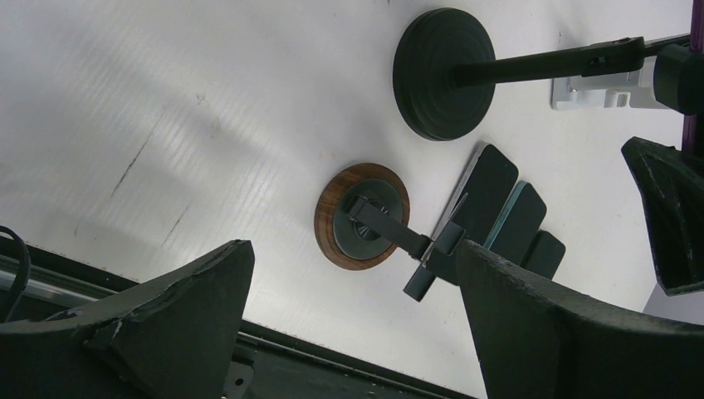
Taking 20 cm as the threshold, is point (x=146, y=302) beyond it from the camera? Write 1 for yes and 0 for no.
0

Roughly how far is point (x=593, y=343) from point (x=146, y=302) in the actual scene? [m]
Straight line: 0.091 m.

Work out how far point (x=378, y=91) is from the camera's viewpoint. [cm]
It's 29.7 cm away.

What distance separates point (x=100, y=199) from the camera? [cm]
The depth is 21.6 cm.

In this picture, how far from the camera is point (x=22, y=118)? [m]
The camera is 0.190 m from point (x=22, y=118).

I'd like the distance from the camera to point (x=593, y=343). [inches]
Maybe 2.5 in.

